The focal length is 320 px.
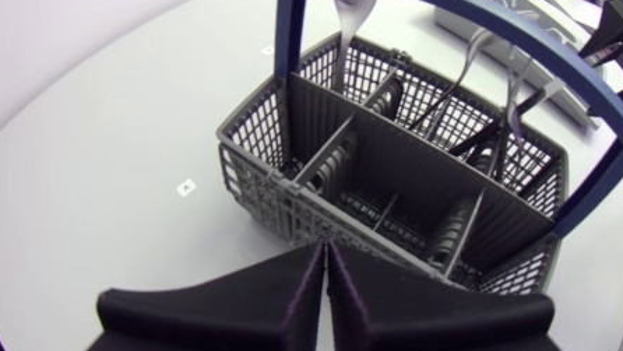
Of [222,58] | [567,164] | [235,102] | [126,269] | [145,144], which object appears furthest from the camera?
[222,58]

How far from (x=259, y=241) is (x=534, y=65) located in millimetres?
453

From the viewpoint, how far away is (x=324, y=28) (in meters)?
0.459

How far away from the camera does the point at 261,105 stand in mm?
219

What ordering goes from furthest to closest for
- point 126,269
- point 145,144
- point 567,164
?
point 145,144 > point 126,269 > point 567,164

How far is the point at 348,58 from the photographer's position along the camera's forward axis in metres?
0.267

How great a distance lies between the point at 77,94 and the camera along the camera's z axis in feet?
1.262

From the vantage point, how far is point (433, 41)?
0.454 m

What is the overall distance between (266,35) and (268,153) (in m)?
0.270

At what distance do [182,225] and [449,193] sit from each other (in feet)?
0.769

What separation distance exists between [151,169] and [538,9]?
783 millimetres

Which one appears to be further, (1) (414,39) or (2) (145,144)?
(1) (414,39)

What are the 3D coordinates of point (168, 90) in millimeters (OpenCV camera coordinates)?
(-192, -112, 381)

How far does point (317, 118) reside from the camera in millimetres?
235

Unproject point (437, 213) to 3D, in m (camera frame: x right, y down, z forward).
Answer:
(0.095, 0.029, 0.224)

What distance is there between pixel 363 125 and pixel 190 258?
0.190 metres

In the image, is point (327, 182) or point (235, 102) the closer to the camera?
point (327, 182)

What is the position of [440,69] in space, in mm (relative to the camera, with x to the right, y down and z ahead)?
(186, -153, 413)

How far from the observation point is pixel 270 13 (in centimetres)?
48.6

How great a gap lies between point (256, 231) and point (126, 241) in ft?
0.440

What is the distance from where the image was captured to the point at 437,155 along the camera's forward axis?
7.44 inches

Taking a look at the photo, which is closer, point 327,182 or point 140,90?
point 327,182

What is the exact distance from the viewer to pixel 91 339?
8.46 inches
